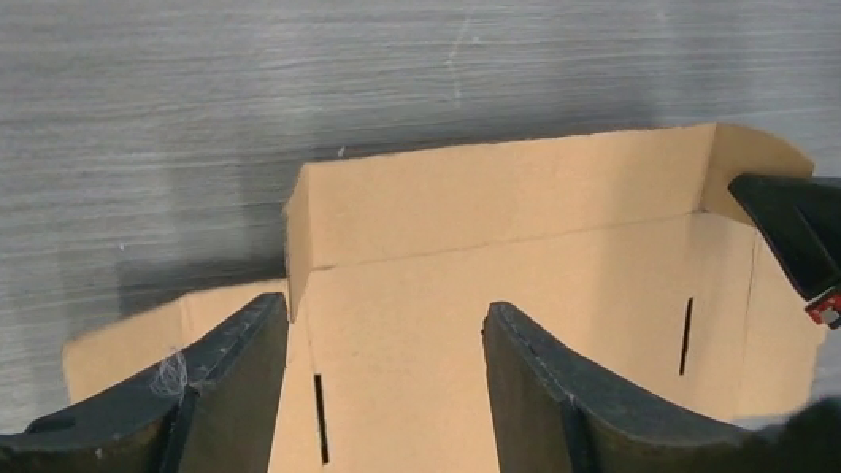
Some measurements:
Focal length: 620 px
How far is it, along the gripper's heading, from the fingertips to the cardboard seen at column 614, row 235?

roughly 15.3 cm

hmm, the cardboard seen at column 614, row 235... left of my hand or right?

right

